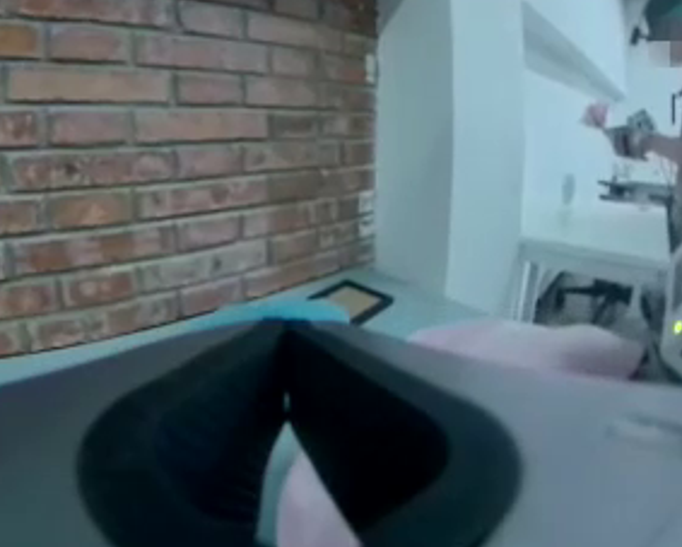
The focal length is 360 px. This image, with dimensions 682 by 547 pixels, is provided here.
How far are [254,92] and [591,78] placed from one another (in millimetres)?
2775

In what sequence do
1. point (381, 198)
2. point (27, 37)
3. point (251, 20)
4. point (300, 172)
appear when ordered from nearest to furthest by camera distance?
point (27, 37) → point (251, 20) → point (300, 172) → point (381, 198)

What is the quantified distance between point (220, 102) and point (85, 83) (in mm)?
214

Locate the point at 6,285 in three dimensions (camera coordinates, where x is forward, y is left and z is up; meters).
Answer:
(0.382, 0.438, -0.051)

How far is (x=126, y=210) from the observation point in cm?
46.8

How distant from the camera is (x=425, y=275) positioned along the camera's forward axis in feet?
2.683

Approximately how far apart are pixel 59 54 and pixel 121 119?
0.126 m

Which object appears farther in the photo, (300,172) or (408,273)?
(408,273)

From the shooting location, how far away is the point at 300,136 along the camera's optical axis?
25.35 inches

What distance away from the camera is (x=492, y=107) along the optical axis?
0.766 metres

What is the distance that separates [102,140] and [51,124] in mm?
74

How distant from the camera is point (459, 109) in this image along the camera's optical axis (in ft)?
2.181

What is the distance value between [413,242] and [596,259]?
0.545 m

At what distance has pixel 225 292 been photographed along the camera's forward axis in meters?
0.639

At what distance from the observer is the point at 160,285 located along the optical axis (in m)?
0.547

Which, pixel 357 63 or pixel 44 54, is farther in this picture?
pixel 357 63

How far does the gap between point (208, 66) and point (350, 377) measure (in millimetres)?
551

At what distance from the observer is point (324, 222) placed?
75.7cm

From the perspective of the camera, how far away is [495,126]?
2.590 feet

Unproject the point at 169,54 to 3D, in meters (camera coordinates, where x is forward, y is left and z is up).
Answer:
(0.423, 0.249, 0.311)

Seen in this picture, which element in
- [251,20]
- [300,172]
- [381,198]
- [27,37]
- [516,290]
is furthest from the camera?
[516,290]

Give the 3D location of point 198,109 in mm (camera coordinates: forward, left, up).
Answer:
(489, 218, 245)

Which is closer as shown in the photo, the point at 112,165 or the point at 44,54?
the point at 44,54
